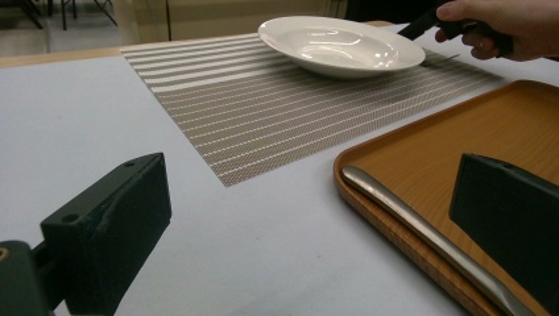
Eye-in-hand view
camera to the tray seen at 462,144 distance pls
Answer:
25.4cm
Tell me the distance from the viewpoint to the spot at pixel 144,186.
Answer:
7.5cm
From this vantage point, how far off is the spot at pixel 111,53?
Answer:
35.9cm
